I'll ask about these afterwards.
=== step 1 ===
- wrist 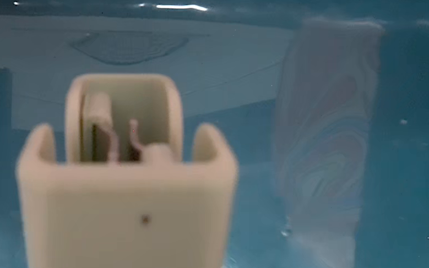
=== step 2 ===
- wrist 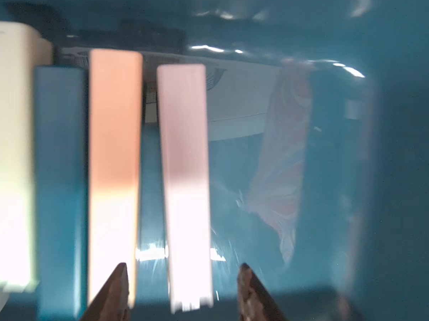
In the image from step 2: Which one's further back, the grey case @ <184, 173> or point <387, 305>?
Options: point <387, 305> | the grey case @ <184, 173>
point <387, 305>
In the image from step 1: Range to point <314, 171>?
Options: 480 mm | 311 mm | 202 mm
202 mm
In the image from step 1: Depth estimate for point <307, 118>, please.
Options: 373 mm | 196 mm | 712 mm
196 mm
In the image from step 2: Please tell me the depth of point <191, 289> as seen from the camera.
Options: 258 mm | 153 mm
153 mm
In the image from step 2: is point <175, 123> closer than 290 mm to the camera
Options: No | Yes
Yes
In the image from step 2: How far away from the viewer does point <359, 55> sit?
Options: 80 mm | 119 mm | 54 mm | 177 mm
177 mm
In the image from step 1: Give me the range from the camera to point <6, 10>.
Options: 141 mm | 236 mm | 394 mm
141 mm
